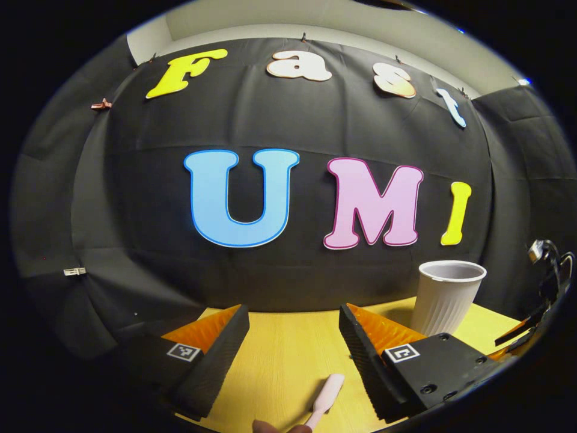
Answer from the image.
what depth is the spot at pixel 262,282 at
In inches, please.
=> 22.3
farther from camera: the spot at pixel 312,176 than the spot at pixel 345,317?
=> yes
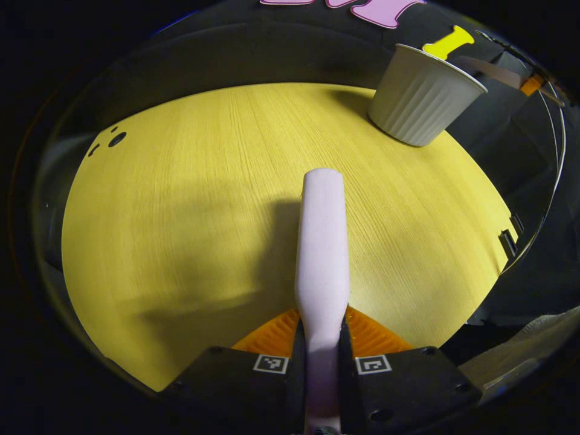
what depth is the pale pink small broom @ 322,241 at
In inches, please.
=> 4.5
farther from camera: the spot at pixel 312,145 than the yellow desktop @ 179,229?
=> yes
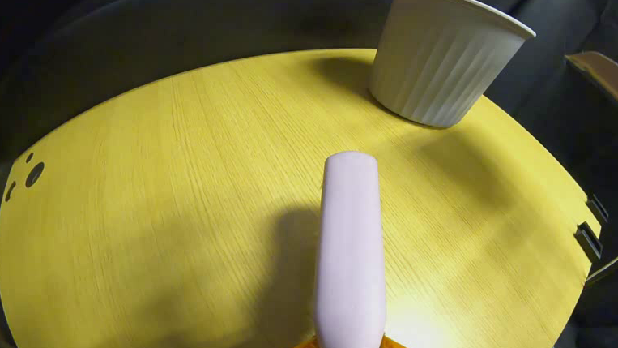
what depth is the broom @ 350,266 at
In inches, please.
=> 4.1
farther from camera: the spot at pixel 368,227 than the spot at pixel 206,296?
=> no
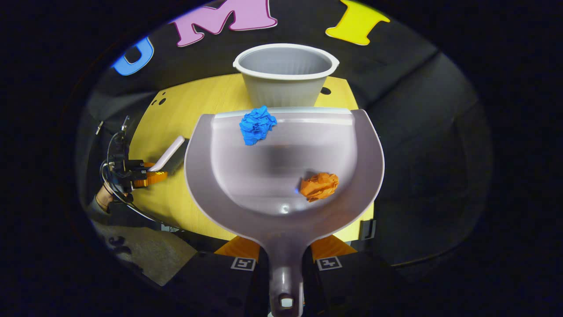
what depth is the spot at pixel 205,153 at
In inches, please.
=> 6.1
farther from camera: the garbage bin @ 286,77 than the dustpan @ 281,176?
=> yes
